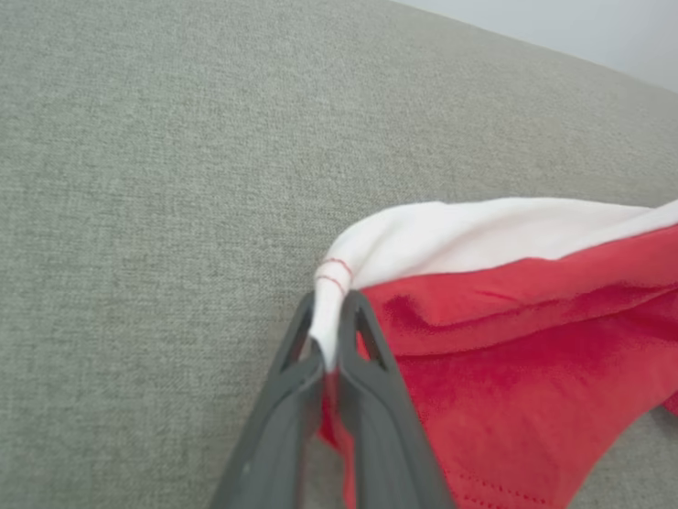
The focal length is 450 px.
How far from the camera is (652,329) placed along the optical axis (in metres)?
0.167

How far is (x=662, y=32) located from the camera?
0.599 metres

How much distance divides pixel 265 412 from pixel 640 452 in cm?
14.7

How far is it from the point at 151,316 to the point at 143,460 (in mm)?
36

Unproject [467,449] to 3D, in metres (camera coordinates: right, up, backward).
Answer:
(0.036, -0.056, -0.128)

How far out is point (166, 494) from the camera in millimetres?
100

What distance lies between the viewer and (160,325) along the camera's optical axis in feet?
0.387

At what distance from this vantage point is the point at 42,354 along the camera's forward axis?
0.105m

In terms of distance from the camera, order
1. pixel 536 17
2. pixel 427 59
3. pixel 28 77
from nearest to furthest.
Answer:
pixel 28 77, pixel 427 59, pixel 536 17

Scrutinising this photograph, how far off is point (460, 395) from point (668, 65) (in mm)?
738

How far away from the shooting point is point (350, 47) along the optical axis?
242 millimetres

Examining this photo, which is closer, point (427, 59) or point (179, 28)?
point (179, 28)

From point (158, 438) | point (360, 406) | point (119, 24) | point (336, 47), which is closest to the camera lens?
point (360, 406)

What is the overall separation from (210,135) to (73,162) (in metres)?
0.047

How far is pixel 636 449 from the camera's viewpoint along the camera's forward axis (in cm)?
15.1

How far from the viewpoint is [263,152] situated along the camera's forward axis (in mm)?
166

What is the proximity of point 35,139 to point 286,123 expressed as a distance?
8.8 cm

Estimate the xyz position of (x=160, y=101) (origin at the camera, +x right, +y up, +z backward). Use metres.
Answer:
(-0.067, 0.057, -0.166)

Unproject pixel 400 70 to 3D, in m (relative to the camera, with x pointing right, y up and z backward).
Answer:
(0.032, 0.098, -0.240)

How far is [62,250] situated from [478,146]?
179 millimetres

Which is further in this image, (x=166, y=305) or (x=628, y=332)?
(x=628, y=332)

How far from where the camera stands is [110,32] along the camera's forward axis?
0.599ft

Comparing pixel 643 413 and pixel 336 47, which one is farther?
pixel 336 47
